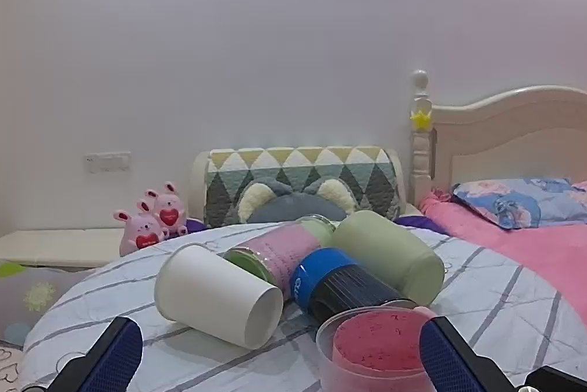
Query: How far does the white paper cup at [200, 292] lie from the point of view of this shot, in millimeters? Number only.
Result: 263
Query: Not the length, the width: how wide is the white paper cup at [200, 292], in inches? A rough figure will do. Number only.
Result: 2
